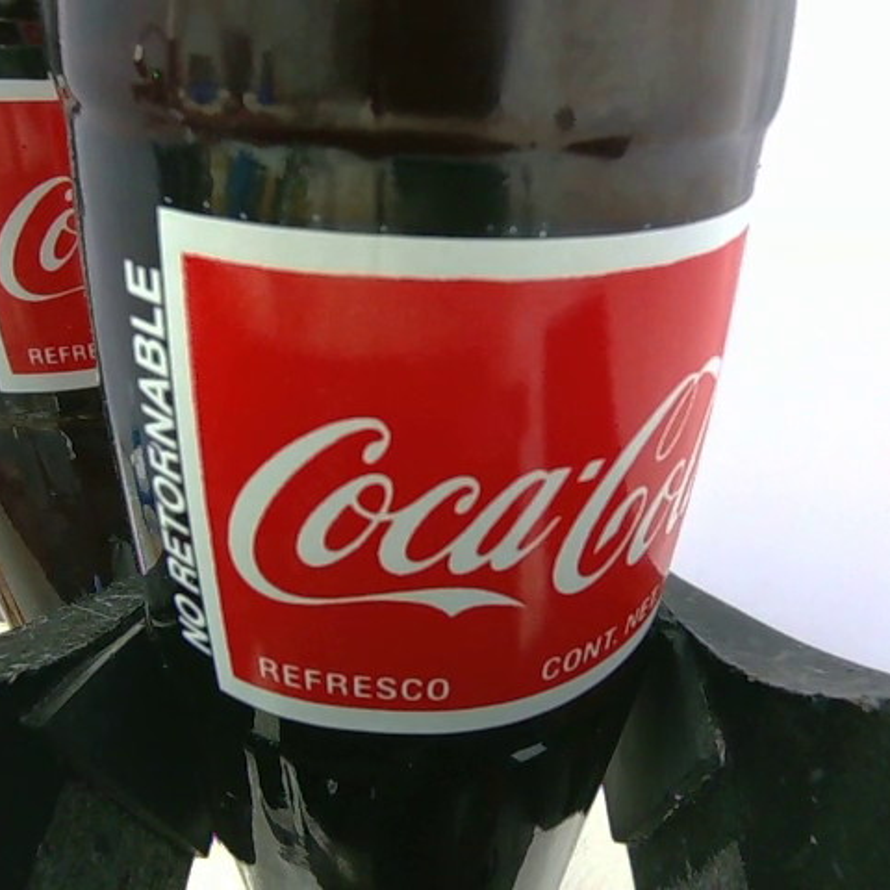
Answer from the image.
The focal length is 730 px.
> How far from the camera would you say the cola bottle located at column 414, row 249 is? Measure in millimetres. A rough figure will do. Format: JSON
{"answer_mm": 48}
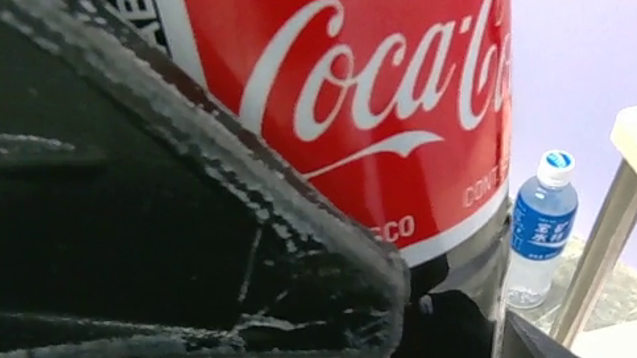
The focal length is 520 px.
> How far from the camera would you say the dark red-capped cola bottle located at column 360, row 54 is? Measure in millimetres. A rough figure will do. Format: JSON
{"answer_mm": 57}
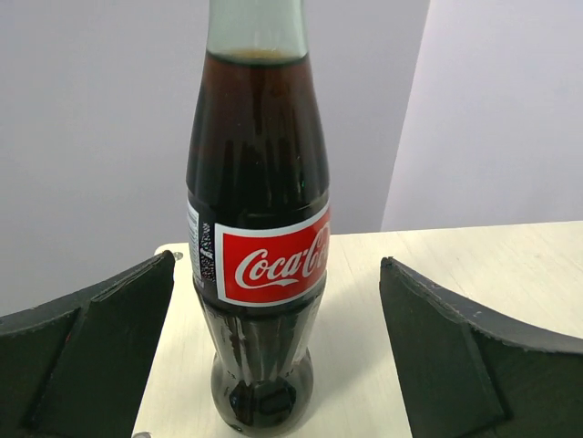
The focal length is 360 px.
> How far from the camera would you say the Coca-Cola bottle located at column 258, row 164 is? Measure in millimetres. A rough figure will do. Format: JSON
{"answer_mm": 112}
